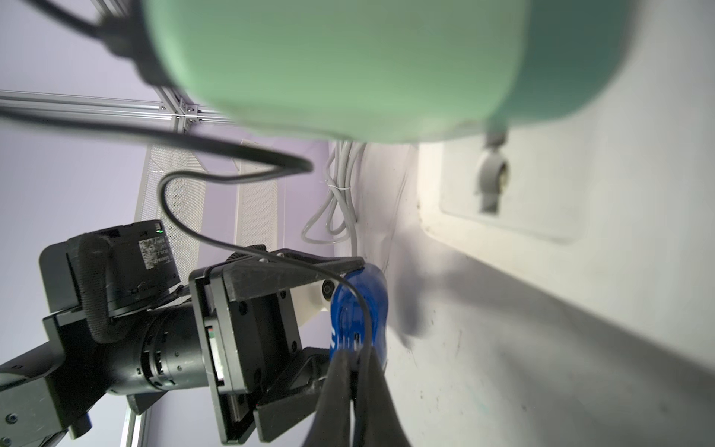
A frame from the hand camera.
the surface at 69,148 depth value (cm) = 60
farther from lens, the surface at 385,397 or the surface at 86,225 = surface at 86,225
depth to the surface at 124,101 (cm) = 63
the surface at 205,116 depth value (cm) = 68
